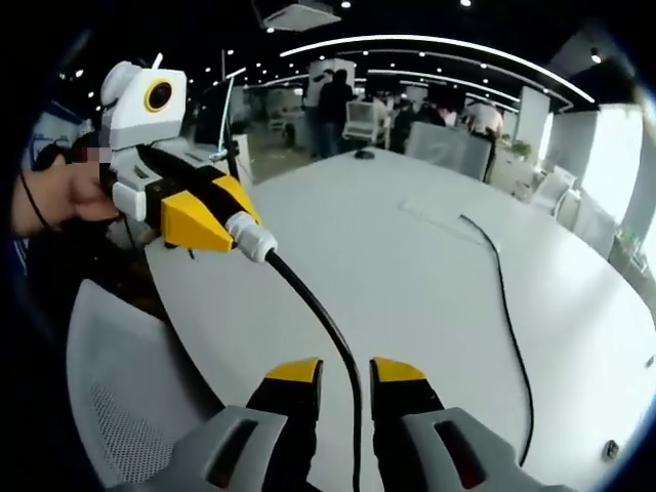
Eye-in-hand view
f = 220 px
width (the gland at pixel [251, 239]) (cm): 1.7
